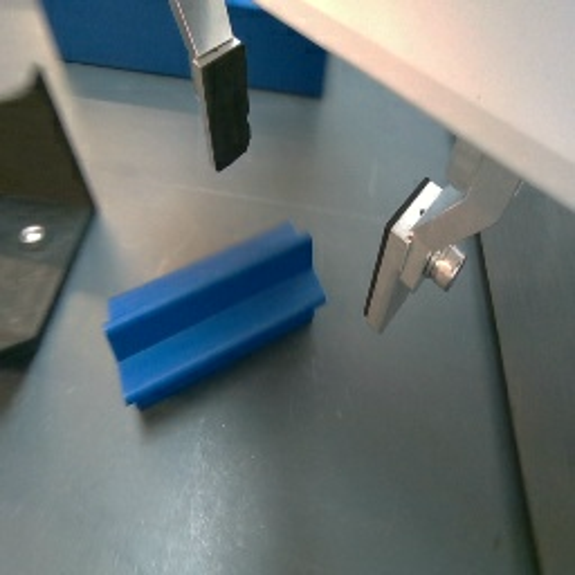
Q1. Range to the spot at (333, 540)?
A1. Roughly 155 mm

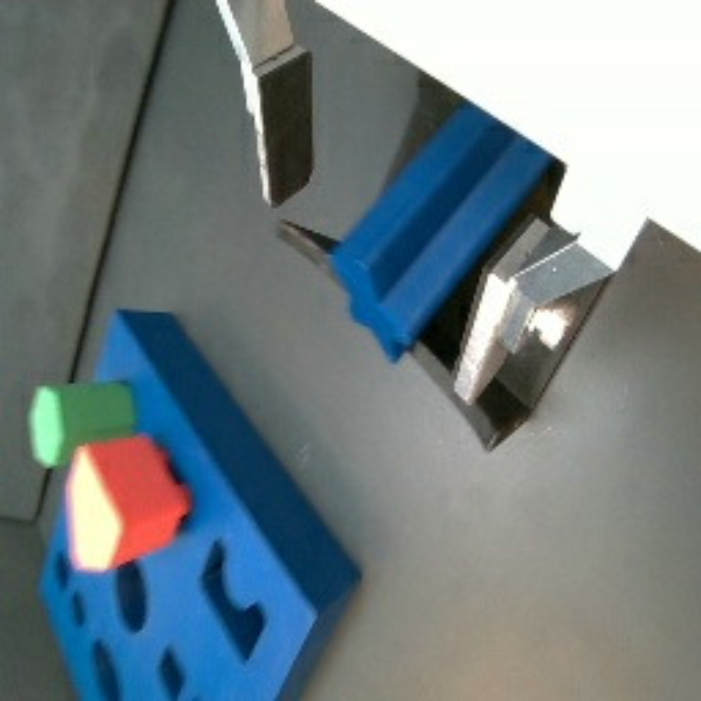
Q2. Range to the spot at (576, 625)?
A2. Roughly 201 mm

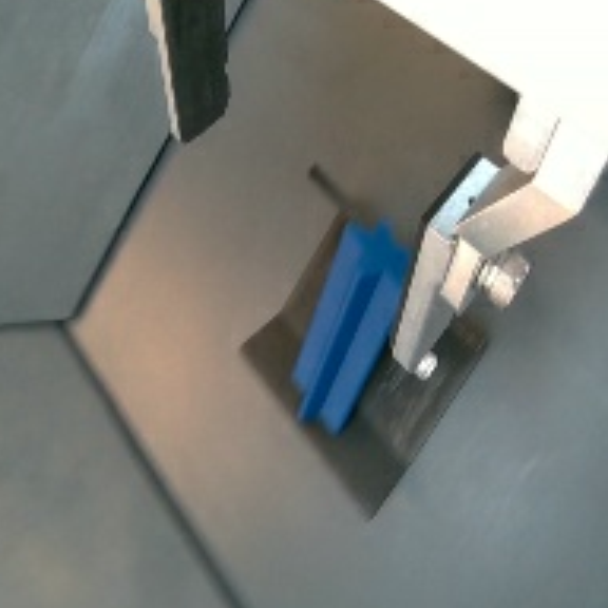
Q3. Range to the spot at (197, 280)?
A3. Roughly 396 mm

